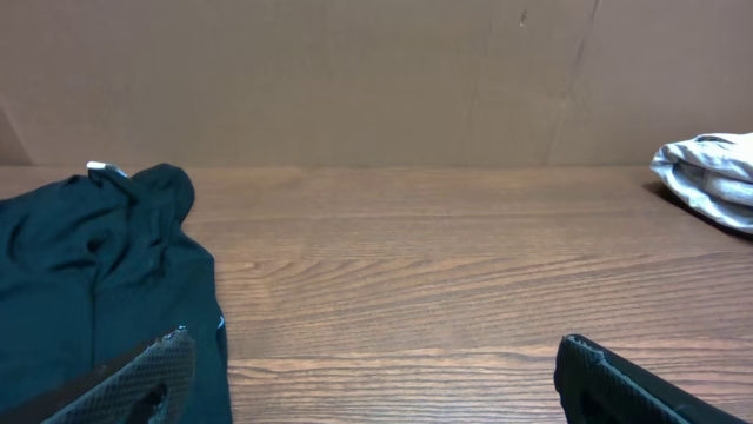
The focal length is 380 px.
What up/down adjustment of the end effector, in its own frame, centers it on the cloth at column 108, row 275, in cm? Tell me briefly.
You'd move 10.7 cm down.
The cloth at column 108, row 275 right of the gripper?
No.
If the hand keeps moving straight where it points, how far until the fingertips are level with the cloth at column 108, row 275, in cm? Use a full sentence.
The along-axis distance from the fingertips to the cloth at column 108, row 275 works out to 18.2 cm.
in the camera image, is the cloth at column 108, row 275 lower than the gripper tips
No.
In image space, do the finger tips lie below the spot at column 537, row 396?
No.
